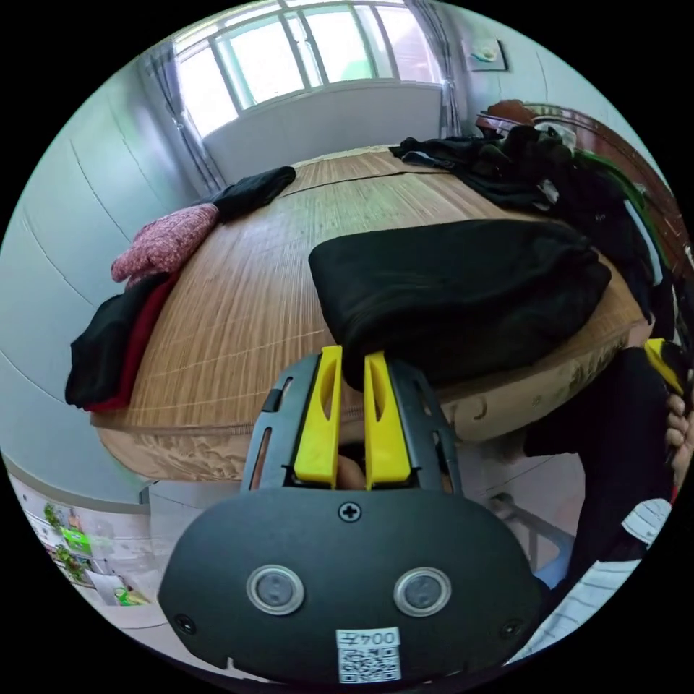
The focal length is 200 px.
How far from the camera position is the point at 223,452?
1.402ft

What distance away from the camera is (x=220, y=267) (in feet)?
2.535

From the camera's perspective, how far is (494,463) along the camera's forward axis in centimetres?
104.8

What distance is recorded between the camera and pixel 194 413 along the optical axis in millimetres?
434

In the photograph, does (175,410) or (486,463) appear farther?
(486,463)

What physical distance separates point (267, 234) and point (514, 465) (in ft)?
6.697

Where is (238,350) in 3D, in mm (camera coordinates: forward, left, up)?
(505, 310, 8)

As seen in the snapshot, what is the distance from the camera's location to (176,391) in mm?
482

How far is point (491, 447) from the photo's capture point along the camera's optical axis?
110.6 centimetres

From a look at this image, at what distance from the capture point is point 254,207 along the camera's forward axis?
1069 mm

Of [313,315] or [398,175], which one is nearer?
[313,315]

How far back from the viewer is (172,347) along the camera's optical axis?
0.584 meters

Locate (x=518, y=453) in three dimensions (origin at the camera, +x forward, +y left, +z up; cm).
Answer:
(94.0, -107.4, -64.2)

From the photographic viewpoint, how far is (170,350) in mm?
577

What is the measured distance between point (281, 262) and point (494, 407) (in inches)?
31.09

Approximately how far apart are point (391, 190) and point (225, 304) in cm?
98.6

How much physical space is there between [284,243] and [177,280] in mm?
734

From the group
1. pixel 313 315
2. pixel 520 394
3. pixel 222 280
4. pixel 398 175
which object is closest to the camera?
pixel 520 394

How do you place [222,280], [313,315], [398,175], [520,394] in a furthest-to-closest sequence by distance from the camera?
[398,175] → [222,280] → [313,315] → [520,394]

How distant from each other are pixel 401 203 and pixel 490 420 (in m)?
0.926

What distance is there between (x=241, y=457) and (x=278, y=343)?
0.313 meters

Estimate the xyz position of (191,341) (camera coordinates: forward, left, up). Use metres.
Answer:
(0.572, 0.558, 0.043)

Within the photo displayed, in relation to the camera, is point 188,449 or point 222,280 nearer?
point 188,449
